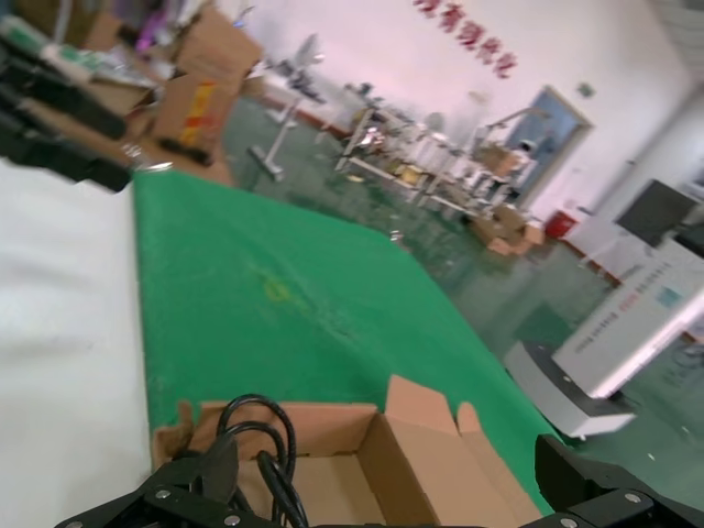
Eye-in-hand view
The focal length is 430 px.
In three-dimensional space, how far apart are the surface at (132, 296) and the box at pixel (440, 474)? A rough figure will do. Reply in plain English. -> I'd say 36 cm.
How far away does the box at pixel (440, 474) sit from the point where this was shot? A rough figure will do. Reply in plain English. -> Close to 42 cm.
Calculate the distance from the surface at (689, 138) to the surface at (94, 393). A rough figure will do. Reply in plain English. -> Around 746 cm.
Going by depth from the camera, is the surface at (380, 210) the nearer one relative to the surface at (132, 296)? (yes/no) -> No.
Is the surface at (372, 250) nearer the camera than the surface at (689, 138), or is it the reverse? Reply in plain English. -> It looks like the surface at (372, 250) is nearer.
